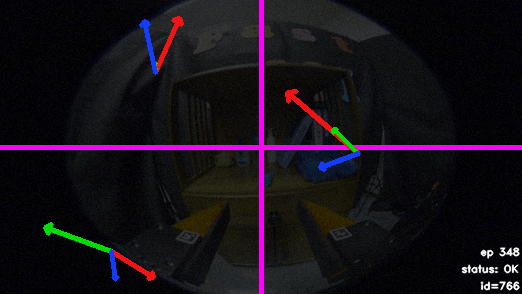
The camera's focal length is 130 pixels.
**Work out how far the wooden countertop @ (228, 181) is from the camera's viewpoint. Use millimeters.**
435 millimeters

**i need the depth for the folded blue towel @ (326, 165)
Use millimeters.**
356 millimeters

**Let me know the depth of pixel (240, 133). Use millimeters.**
671 millimeters

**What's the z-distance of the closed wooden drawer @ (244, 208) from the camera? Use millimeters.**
347 millimeters

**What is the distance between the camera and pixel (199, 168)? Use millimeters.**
506 millimeters

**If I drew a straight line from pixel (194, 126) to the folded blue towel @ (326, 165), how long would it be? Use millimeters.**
502 millimeters

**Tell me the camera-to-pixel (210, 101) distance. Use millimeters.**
580 millimeters

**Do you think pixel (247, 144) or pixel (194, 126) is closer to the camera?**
pixel (194, 126)

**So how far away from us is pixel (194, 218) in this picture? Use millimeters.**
97 millimeters

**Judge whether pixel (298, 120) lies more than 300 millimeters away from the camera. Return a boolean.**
true

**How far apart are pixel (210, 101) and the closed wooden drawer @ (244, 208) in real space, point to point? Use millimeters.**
571 millimeters

